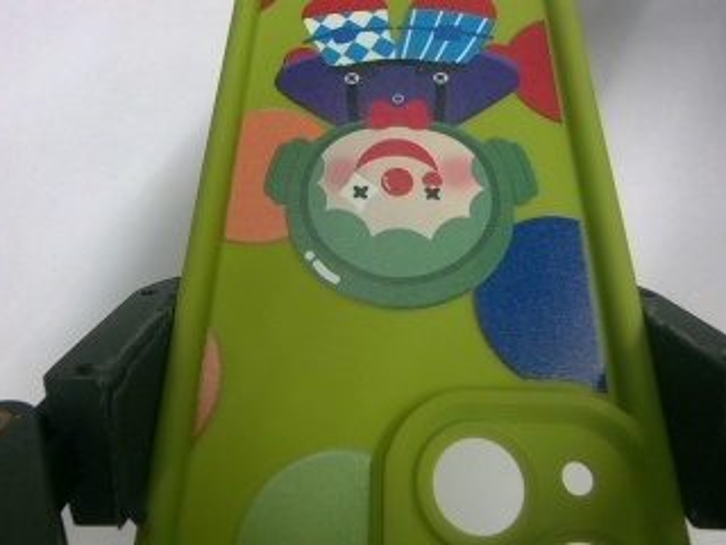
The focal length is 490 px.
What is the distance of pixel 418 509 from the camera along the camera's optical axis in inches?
2.48

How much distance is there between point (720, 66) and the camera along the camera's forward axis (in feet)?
0.753

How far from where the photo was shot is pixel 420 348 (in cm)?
7.3

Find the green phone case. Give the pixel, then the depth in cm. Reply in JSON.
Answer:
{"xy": [398, 282], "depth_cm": 7.6}

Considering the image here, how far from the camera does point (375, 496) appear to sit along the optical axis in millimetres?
65

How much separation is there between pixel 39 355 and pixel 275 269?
13.3cm

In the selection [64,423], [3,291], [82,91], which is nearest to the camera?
[64,423]

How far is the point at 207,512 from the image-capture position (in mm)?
65

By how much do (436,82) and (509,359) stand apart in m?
0.051

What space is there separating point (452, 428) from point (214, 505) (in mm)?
34

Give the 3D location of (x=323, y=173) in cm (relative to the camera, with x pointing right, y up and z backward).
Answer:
(-0.7, 1.7, -8.3)

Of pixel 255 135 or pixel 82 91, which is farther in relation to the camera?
pixel 82 91

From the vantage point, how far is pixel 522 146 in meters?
0.085

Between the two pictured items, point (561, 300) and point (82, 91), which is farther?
point (82, 91)

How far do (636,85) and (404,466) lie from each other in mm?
224

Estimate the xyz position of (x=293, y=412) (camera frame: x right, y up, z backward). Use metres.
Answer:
(-0.010, -0.020, -0.069)

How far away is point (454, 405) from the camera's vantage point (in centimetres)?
6.8

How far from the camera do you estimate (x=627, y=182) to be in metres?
0.204
